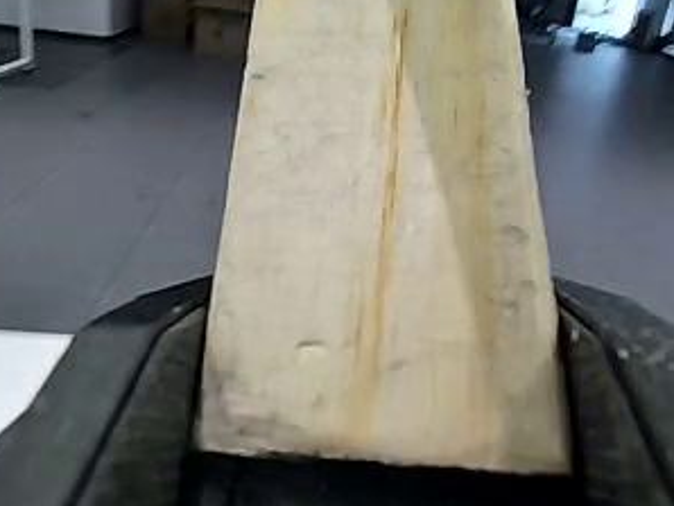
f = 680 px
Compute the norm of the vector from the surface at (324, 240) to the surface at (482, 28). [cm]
Straight line: 3.6 cm.

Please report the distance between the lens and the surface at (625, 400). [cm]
Close to 6.2 cm.

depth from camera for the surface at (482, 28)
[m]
I'd estimate 0.089 m.

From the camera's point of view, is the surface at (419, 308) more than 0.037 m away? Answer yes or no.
yes

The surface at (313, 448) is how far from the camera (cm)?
Looks like 7.4 cm.

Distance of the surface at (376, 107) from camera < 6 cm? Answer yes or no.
no

